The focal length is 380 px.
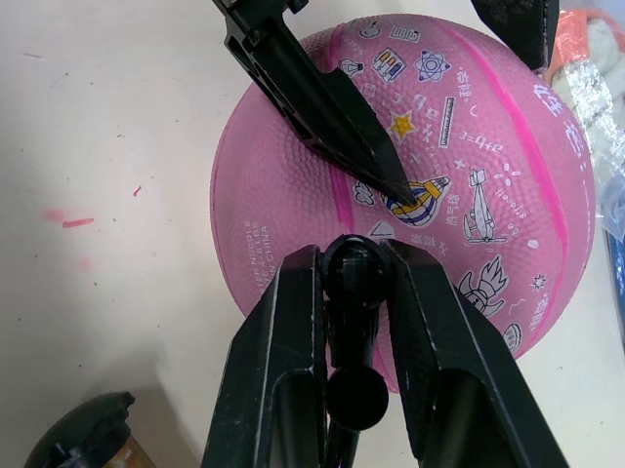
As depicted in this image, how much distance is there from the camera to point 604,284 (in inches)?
17.89

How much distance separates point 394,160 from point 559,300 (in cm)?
7.9

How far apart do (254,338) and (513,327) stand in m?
0.099

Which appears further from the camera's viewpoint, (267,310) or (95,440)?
(95,440)

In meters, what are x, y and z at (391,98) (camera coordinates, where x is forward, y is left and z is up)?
(0.123, -0.026, 0.043)

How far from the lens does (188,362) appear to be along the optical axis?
21.7 cm

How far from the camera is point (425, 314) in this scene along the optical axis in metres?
0.069

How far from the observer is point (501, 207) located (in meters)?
0.118

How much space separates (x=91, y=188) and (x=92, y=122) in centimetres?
4.0

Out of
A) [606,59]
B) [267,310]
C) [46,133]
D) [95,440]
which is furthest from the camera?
[606,59]

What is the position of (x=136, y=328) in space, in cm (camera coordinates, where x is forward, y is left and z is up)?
(20.7, 9.6, -5.3)

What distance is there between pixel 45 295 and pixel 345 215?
16.4cm

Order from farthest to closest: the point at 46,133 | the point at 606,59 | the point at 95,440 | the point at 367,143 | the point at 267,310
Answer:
the point at 606,59 > the point at 46,133 > the point at 95,440 > the point at 367,143 > the point at 267,310

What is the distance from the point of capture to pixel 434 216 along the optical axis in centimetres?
12.1

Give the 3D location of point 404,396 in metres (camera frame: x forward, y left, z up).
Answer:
(0.080, -0.020, -0.035)

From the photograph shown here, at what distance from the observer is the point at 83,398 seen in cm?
19.0

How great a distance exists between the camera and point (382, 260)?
92 mm

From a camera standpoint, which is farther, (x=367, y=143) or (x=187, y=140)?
(x=187, y=140)

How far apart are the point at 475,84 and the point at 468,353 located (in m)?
0.094

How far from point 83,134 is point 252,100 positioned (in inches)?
5.09

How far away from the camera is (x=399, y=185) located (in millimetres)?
119

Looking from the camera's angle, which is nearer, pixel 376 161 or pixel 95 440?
pixel 376 161

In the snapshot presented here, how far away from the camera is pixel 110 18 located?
235 millimetres
